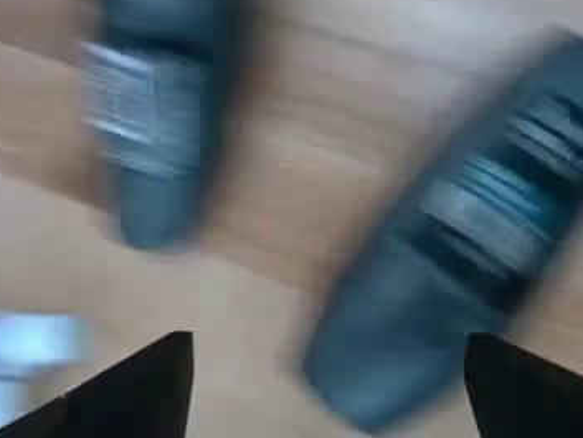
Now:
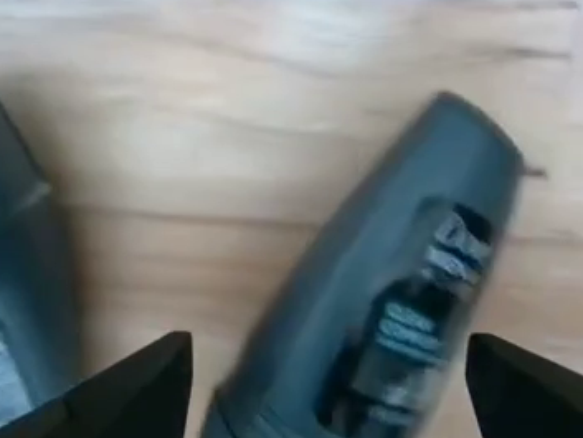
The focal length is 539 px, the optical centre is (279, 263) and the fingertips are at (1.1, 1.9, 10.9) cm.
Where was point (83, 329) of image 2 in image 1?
[240, 127]
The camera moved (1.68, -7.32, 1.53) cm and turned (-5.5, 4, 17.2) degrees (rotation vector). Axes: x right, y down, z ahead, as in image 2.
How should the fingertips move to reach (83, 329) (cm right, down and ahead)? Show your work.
Match in image 1: (240, 127)
Lens distortion: small
Corrected for the turn = (240, 127) rotated by (5.5, -4, -17.2) degrees = (153, 94)
Parallax in y = 94 − 329 = -235 px
Pixels from centre = 94 − 263 = -169 px
Depth = (focal length × move down − pixels from centre × move ahead) ÷ parallax = (539 × (-7.32) − (-169) × 1.53) ÷ (-235) = (-3945.48 − (-258.57)) ÷ (-235) = -3686.91 ÷ (-235) = 15.7 cm
Right of the camera = (x − centre x) × depth ÷ focal length = (83 − 279) × 15.7 ÷ 539 = -5.7 cm
Down from the camera = (y − centre y) × depth ÷ focal length = (329 − 263) × 15.7 ÷ 539 = 1.9 cm
Offset = (right, down, depth) − fingertips = (-5.7, 1.9, 15.7) − (1.1, 1.9, 10.9) = (-6.8, 0.0, 4.8) cm
Is that point where the fingertips would close? no
